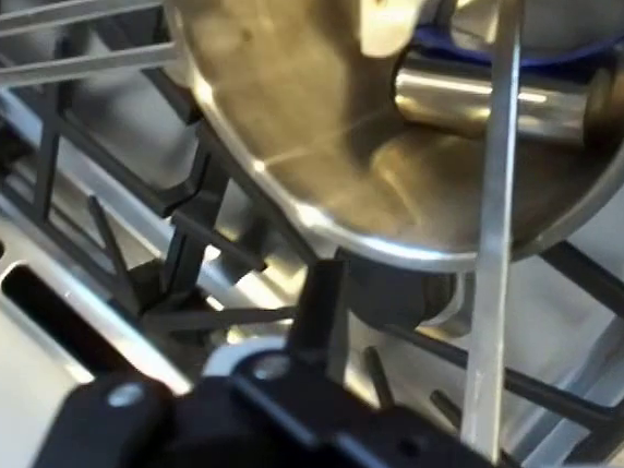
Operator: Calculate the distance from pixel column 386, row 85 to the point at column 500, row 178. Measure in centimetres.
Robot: 11.3 centimetres.
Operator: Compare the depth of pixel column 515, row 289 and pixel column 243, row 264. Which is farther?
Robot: Pixel column 243, row 264.
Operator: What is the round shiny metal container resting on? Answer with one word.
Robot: Rack
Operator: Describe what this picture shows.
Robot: A shiny round metal container with a metal cylinder inside it sits on a dark rack with prongs, with long thin metal bars nearby and a black gripper at the bottom edge.
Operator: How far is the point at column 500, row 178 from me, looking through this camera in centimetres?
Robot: 23.7 centimetres.
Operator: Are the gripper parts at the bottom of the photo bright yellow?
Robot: No, they are black.
